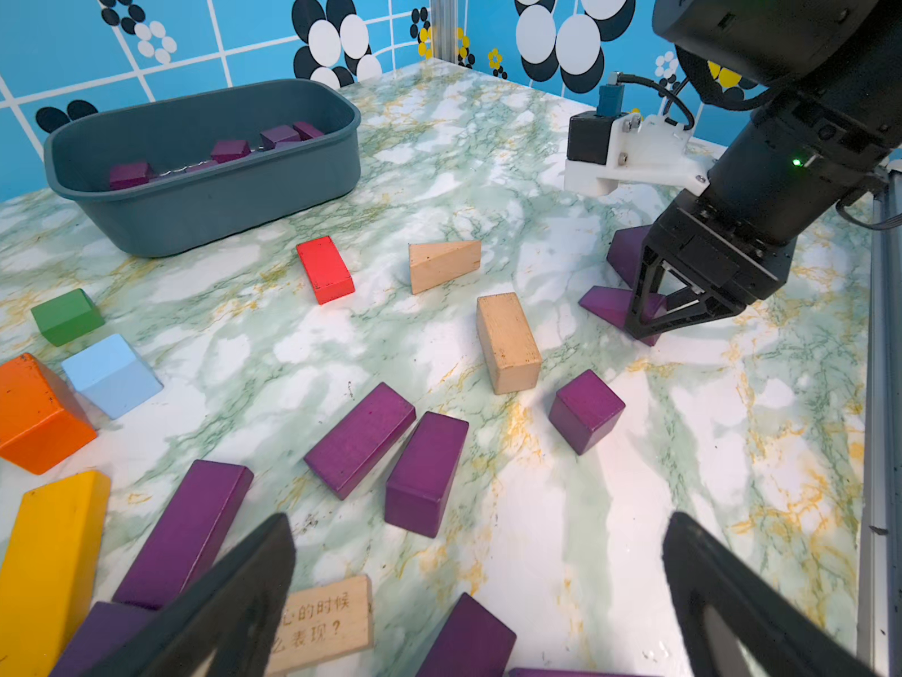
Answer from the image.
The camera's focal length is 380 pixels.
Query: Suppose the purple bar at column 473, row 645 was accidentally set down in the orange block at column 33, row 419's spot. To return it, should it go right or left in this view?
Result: right
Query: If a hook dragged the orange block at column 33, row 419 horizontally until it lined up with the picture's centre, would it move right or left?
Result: right
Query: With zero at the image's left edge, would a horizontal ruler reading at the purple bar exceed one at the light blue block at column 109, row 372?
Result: yes
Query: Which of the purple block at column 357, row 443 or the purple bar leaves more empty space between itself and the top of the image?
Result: the purple bar
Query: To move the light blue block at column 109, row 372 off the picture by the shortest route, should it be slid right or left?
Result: left
